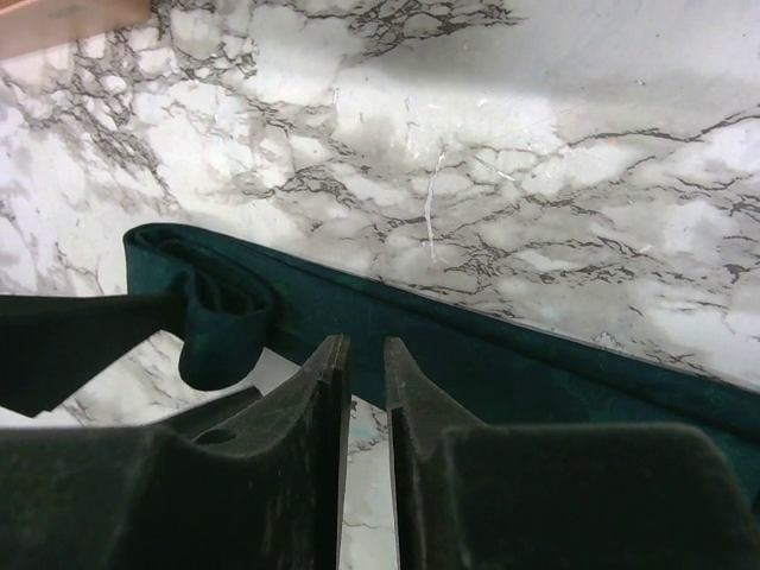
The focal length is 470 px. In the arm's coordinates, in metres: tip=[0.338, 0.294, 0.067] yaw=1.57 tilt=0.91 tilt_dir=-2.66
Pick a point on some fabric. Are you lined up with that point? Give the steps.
Fabric: at (254, 297)
Spot straight below the gripper: (419, 329)
Error right in the picture: about -0.080 m
Error up in the picture: about 0.010 m
Picture right, in the arm's axes = (cos(yaw), sin(yaw)) = (cos(1.57), sin(1.57)) = (0.001, 1.000)
Picture up, in the arm's axes = (-sin(yaw), cos(yaw)) = (-1.000, 0.001)
Move = error right * picture right + error up * picture up = -0.080 * (0.001, 1.000) + 0.010 * (-1.000, 0.001) = (-0.010, -0.080) m
Goal = tip + move = (0.338, 0.294) + (-0.010, -0.080) = (0.328, 0.214) m
Length of the move = sqrt((-0.010)^2 + (-0.080)^2) = 0.081 m
Lined up (within 0.02 m)? 0.081 >= 0.02, so no
